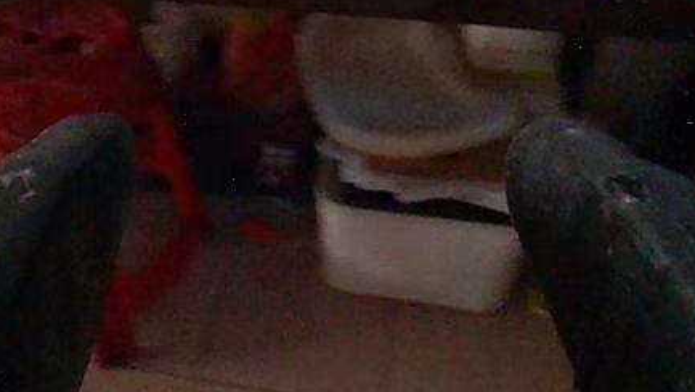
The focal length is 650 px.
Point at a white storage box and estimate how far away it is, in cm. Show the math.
Pixel: (434, 251)
Edges: (317, 219), (516, 279)
Apparent span = √((516 - 317)² + (279 - 219)²) = 208 px
True span ≈ 29.6 cm
Distance from the camera = focal length · true span / apparent span = 650 · 29.6 / 208 = 92.5 cm
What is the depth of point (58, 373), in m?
0.071
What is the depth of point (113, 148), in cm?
9.1
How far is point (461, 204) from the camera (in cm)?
88.1
